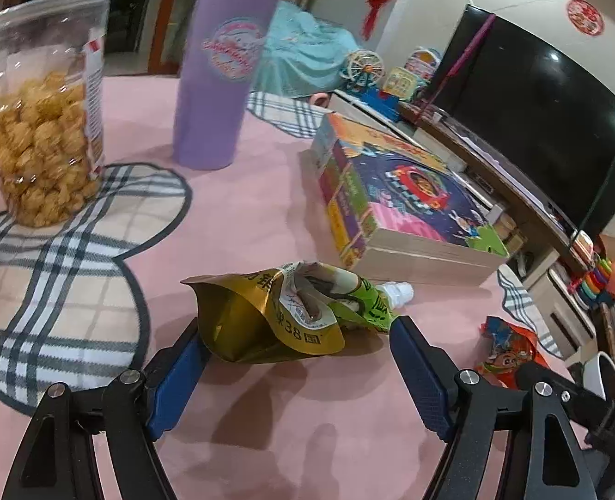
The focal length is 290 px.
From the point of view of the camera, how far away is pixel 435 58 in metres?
1.30

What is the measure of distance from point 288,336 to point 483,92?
61.59 inches

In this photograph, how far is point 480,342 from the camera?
19.6 cm

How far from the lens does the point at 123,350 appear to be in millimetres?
106

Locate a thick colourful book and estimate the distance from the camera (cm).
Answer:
(396, 205), 19.8 cm

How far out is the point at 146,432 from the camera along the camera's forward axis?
5.0 centimetres

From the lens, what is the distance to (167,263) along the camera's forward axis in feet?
0.49

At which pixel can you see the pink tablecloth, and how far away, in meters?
(267, 404), 0.117 meters

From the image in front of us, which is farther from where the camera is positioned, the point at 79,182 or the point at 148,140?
the point at 148,140

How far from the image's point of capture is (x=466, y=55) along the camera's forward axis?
1.00 m

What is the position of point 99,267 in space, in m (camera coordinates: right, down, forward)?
(-0.115, 0.010, 0.128)

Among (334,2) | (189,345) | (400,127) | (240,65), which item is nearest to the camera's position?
(189,345)

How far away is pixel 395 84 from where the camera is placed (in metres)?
1.42

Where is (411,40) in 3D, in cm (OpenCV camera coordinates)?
(69.6, -136.3, 140.0)

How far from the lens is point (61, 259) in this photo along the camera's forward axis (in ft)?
0.39

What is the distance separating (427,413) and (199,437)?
0.09m

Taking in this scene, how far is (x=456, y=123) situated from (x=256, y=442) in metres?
1.60

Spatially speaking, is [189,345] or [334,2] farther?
[334,2]

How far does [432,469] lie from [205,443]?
0.399 feet

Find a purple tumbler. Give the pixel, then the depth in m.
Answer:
(221, 62), 0.162 m
